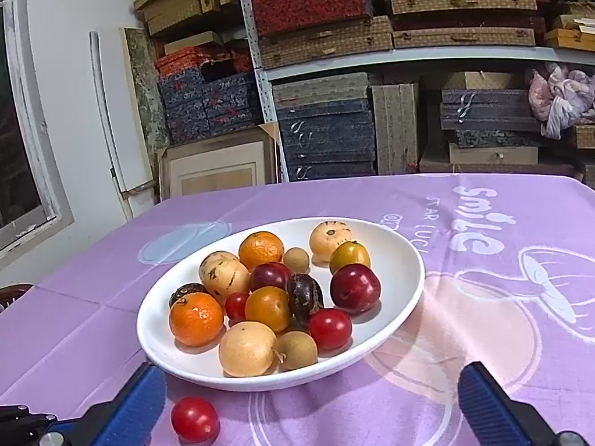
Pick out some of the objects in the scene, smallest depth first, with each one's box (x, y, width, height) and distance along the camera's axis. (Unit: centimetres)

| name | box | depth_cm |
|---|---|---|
| red cherry tomato | [171, 397, 49, 46] | 19.9 |
| beige round fruit | [275, 331, 43, 39] | 23.1 |
| beige round fruit | [218, 321, 58, 56] | 23.3 |
| red cherry tomato | [308, 308, 44, 42] | 24.5 |
| red cherry tomato | [330, 263, 51, 52] | 27.3 |
| red cherry tomato | [225, 291, 23, 33] | 29.6 |
| beige round fruit | [199, 251, 51, 54] | 30.5 |
| red cherry tomato | [250, 262, 43, 29] | 30.8 |
| white oval plate | [137, 217, 288, 174] | 31.5 |
| beige round fruit | [329, 241, 42, 34] | 31.7 |
| beige round fruit | [283, 247, 27, 27] | 35.6 |
| beige round fruit | [309, 220, 45, 43] | 36.7 |
| wooden picture frame | [158, 125, 119, 75] | 141.7 |
| blue patterned box | [287, 161, 90, 20] | 150.4 |
| blue patterned box | [159, 67, 46, 41] | 151.8 |

